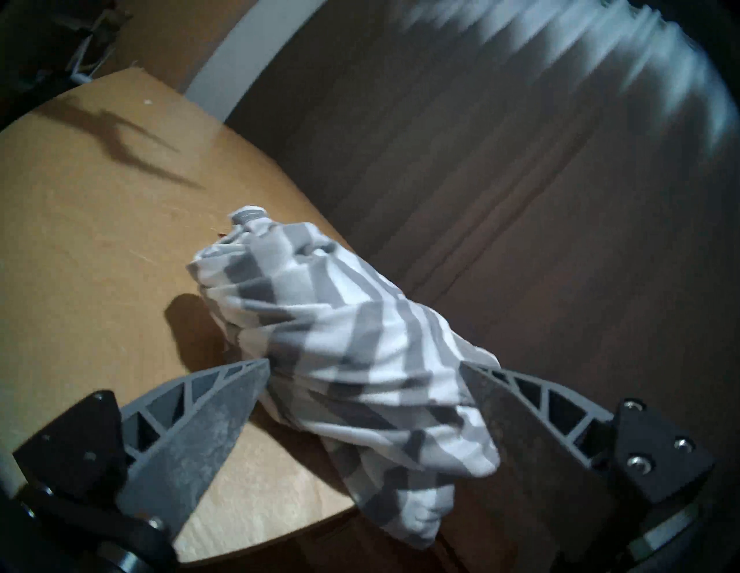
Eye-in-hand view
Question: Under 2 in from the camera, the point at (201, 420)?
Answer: No

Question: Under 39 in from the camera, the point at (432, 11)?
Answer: No

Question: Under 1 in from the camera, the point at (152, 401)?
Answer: No

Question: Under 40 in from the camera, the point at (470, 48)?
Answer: No

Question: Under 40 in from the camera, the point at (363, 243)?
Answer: No

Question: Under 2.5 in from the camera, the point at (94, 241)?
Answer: No

